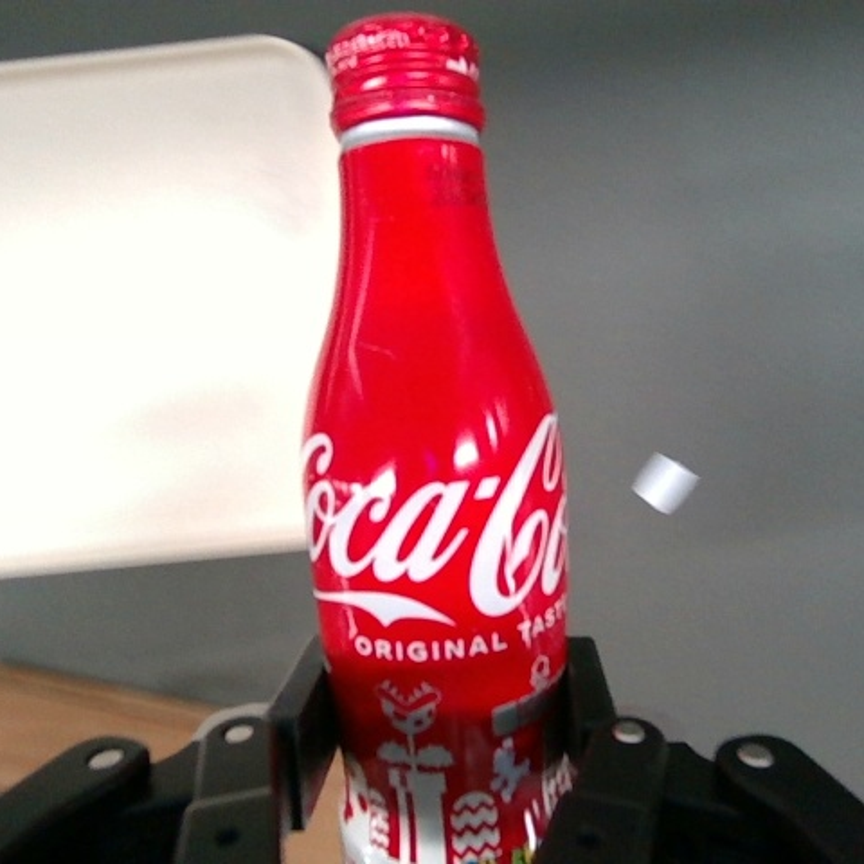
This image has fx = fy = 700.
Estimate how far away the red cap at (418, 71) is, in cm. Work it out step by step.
Actual size ≈ 2.6 cm
Endpoints: (330, 74), (479, 70)
Size in the image = sqrt((479 - 330)^2 + (74 - 70)^2) = 149 px
Depth = focal length * actual size / size in the image = 700 * 2.6 / 149 = 12.2 cm
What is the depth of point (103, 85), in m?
0.342
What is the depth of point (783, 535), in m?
0.421
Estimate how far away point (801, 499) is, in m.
0.414
